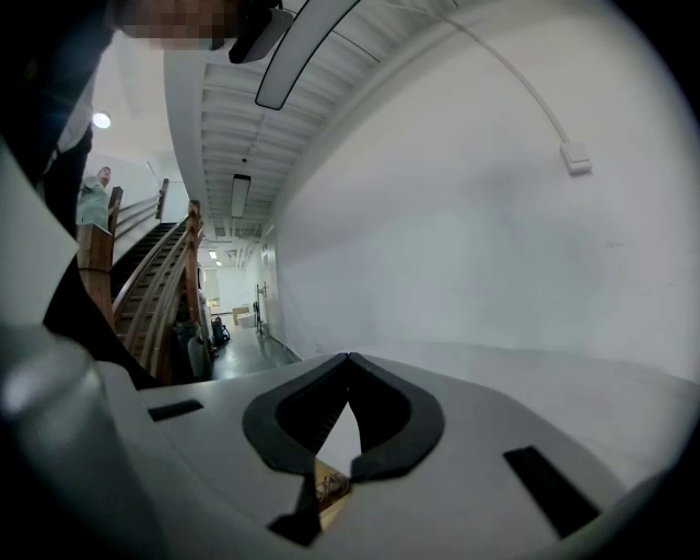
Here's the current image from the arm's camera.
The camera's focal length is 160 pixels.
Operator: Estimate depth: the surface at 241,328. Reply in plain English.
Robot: Measured from the camera, the surface at 241,328 is 407.0 centimetres away.
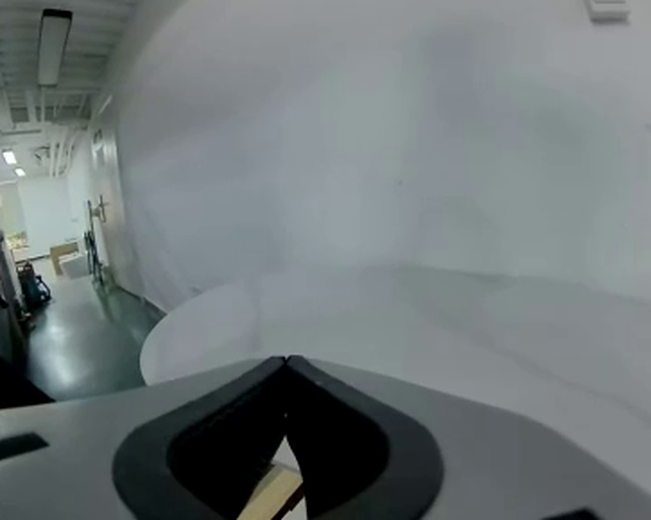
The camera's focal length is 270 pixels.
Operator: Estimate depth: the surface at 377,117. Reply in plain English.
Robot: Measured from the camera, the surface at 377,117 is 64.3 centimetres away.
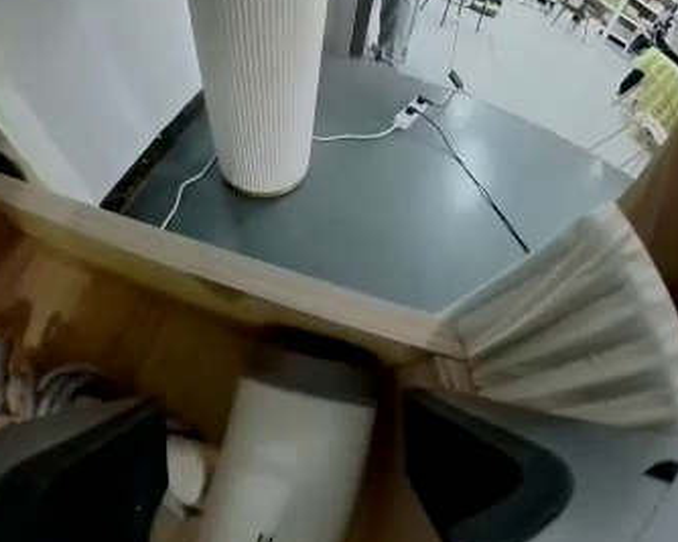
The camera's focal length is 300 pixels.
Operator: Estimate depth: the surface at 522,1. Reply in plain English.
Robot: Measured from the camera, the surface at 522,1 is 292.2 centimetres away.
